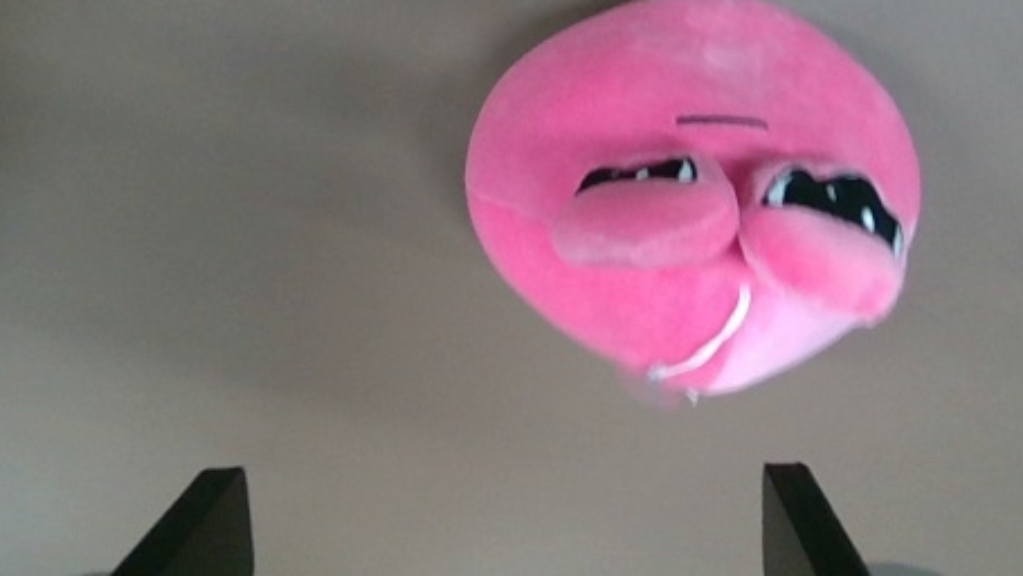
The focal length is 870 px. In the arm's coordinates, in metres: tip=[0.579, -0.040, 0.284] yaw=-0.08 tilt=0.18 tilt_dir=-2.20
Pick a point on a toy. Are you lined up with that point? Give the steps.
Toy: pixel (698, 194)
Where the gripper would land: (563, 246)
Gap right in the image ≈ 0.043 m
Gap up in the image ≈ 0.020 m
Image right, in the arm's axes = (cos(yaw), sin(yaw)) = (cos(-0.08), sin(-0.08)) = (0.997, -0.080)
Image up, in the arm's axes = (-sin(yaw), cos(yaw)) = (0.080, 0.997)
Move = gap right * image right + gap up * image up = 0.043 * (0.997, -0.080) + 0.020 * (0.080, 0.997) = (0.044, 0.017) m
Goal = tip + move = (0.579, -0.040) + (0.044, 0.017) = (0.623, -0.023) m
Distance to move = sqrt(0.044^2 + 0.017^2) = 0.047 m
Lined up (within 0.02 m)? 0.047 >= 0.02, so no
